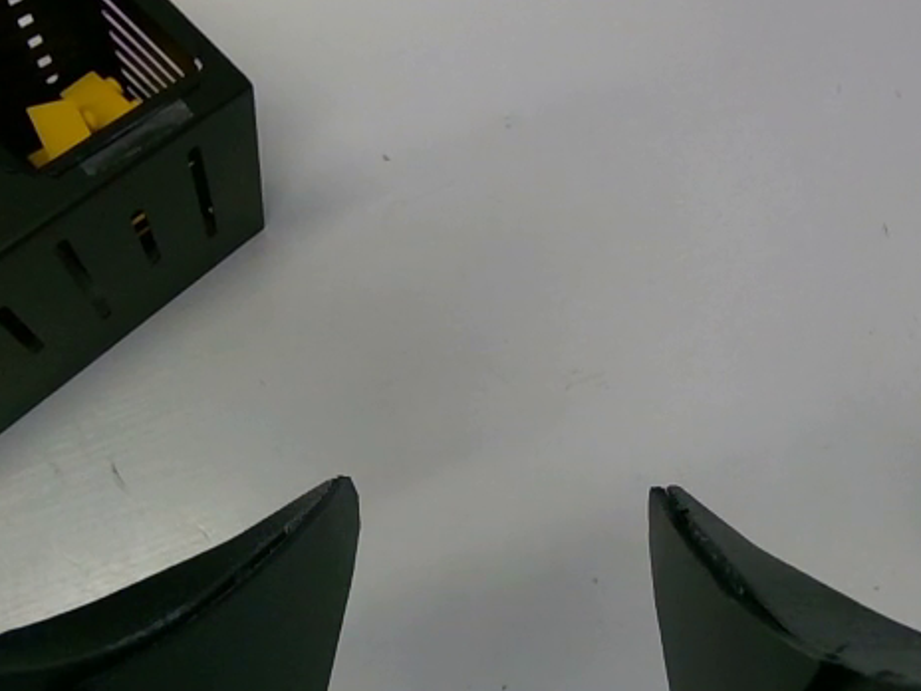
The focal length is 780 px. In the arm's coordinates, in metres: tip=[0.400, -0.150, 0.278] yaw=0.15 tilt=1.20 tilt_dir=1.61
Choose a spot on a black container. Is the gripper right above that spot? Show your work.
Black container: at (50, 259)
Spot straight below the gripper: (381, 586)
Gap right in the image: about -0.140 m
Gap up in the image: about 0.107 m
Image right, in the arm's axes = (cos(yaw), sin(yaw)) = (cos(0.15), sin(0.15)) = (0.989, 0.149)
Image up, in the arm's axes = (-sin(yaw), cos(yaw)) = (-0.149, 0.989)
Move = gap right * image right + gap up * image up = -0.140 * (0.989, 0.149) + 0.107 * (-0.149, 0.989) = (-0.154, 0.085) m
New position = tip + move = (0.400, -0.150) + (-0.154, 0.085) = (0.246, -0.065) m
Distance to move = sqrt((-0.154)^2 + 0.085^2) = 0.176 m
Lined up (within 0.02 m)? 0.176 >= 0.02, so no
